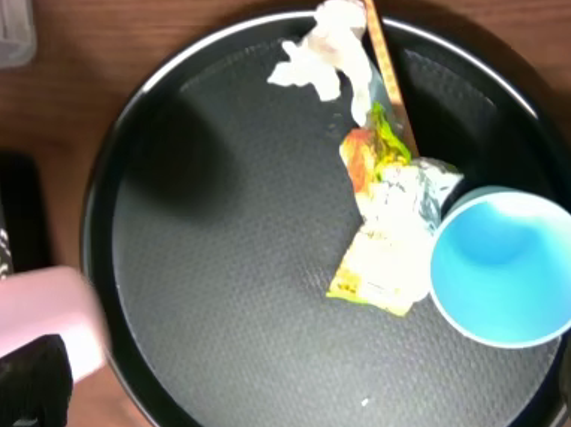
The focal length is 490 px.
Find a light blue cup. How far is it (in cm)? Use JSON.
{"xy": [514, 267], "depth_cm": 29.0}
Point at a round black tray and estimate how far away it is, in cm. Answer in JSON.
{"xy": [278, 376], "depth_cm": 36.5}
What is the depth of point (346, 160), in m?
0.30
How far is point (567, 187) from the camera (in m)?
0.28
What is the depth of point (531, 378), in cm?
31.8
